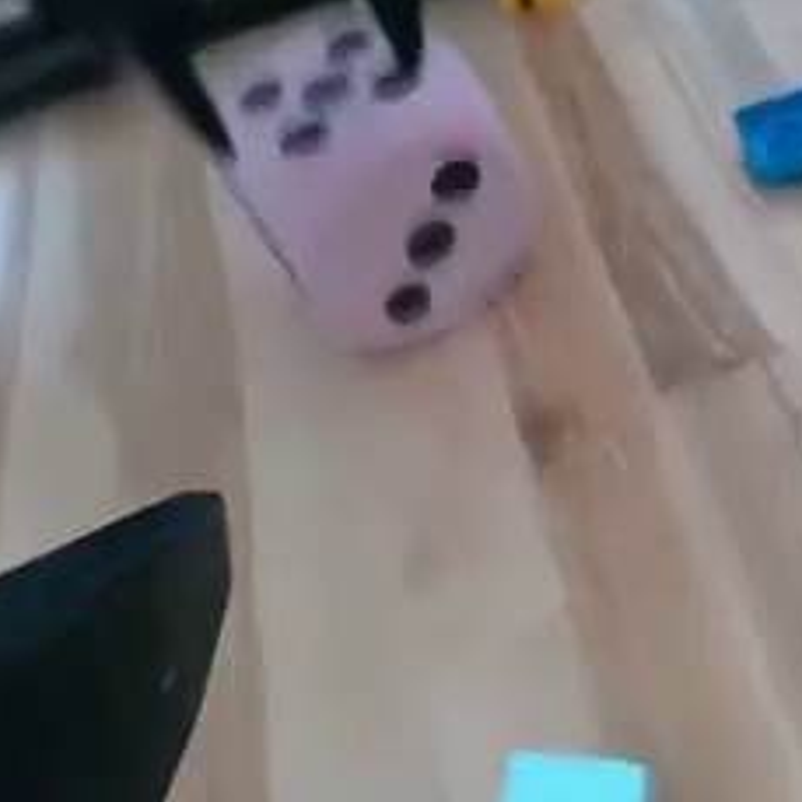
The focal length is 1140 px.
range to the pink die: 33.7 cm.
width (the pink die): 7.8 cm.
